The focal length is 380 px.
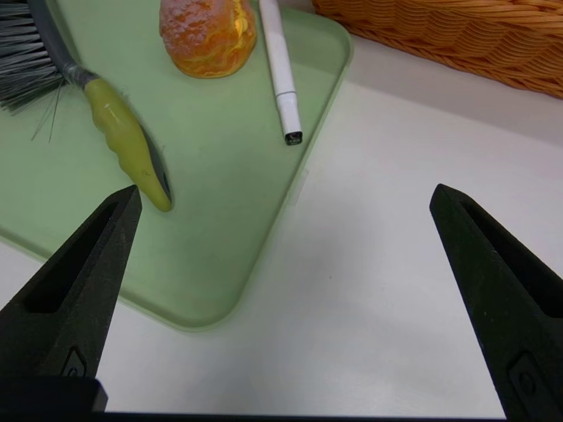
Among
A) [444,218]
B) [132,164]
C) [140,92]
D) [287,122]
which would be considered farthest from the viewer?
[140,92]

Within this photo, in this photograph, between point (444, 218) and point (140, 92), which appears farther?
point (140, 92)

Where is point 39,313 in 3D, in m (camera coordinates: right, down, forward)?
(-0.046, 0.019, 0.068)

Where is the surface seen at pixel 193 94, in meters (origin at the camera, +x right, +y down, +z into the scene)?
(-0.072, -0.095, 0.306)

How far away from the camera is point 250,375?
239mm

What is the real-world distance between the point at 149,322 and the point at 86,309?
18.8 cm

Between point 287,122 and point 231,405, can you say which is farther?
point 287,122

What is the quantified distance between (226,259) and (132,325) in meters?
0.077

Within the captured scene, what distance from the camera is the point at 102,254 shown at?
8.6 cm

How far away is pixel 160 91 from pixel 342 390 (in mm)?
260

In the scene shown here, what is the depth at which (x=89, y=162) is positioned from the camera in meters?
0.288

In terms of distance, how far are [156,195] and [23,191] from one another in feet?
0.386

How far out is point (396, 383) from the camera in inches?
9.35

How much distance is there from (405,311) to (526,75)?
0.193m

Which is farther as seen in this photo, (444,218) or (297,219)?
(297,219)

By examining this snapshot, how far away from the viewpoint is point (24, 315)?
0.067m

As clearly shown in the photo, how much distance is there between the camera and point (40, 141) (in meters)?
0.295

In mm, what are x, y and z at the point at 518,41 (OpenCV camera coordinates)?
(148, -107, 250)

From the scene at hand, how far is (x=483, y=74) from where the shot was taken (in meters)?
0.305

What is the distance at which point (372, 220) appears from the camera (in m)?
0.272

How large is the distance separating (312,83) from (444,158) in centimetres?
11.5

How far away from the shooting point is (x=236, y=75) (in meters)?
0.311

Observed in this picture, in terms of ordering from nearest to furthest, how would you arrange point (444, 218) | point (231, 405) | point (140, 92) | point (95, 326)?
1. point (95, 326)
2. point (444, 218)
3. point (231, 405)
4. point (140, 92)
